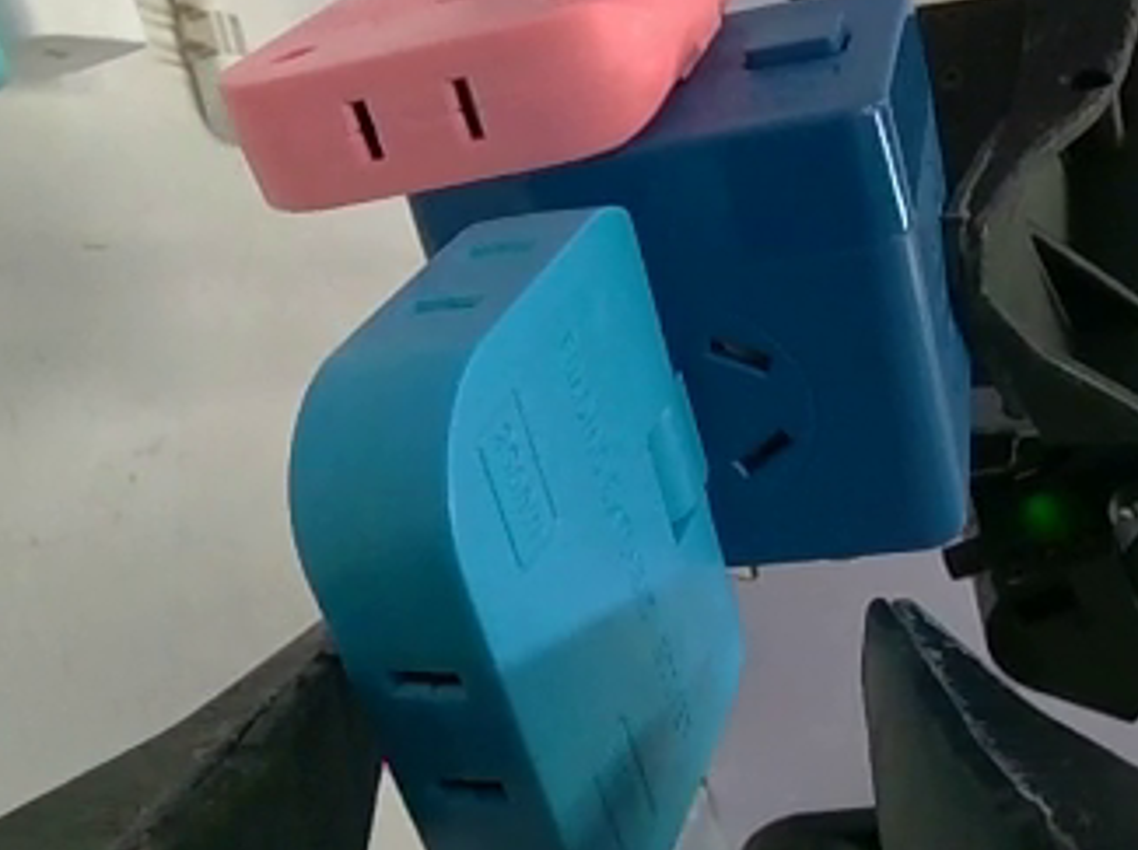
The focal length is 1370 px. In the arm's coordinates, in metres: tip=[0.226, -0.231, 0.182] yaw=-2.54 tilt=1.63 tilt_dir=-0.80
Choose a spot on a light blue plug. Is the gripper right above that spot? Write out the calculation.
Light blue plug: at (526, 596)
Spot straight below the gripper: (629, 621)
Gap right in the image ≈ -0.024 m
Gap up in the image ≈ -0.017 m
Image right, in the arm's axes = (cos(yaw), sin(yaw)) = (cos(-2.54), sin(-2.54)) = (-0.824, -0.566)
Image up, in the arm's axes = (-sin(yaw), cos(yaw)) = (0.566, -0.824)
Move = gap right × image right + gap up × image up = -0.024 × (-0.824, -0.566) + (-0.017) × (0.566, -0.824) = (0.010, 0.028) m
Goal = tip + move = (0.226, -0.231) + (0.010, 0.028) = (0.236, -0.203) m
Distance to move = √(0.010² + 0.028²) = 0.030 m
Lined up (within 0.02 m)? 0.030 ≥ 0.02, so no
